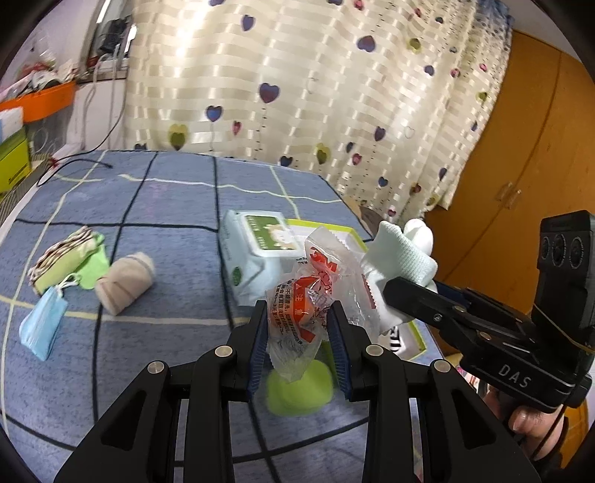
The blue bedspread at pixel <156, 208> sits 33.6 cm from the camera.
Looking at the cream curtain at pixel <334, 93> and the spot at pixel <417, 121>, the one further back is the spot at pixel <417, 121>.
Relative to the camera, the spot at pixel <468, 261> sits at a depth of 80.7 cm.
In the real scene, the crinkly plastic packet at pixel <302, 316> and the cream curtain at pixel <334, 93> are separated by 72.2 cm, point to point.
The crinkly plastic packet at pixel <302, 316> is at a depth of 10.4 cm.
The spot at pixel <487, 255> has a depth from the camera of 72.2 cm.
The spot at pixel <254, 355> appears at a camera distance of 7.8 cm.
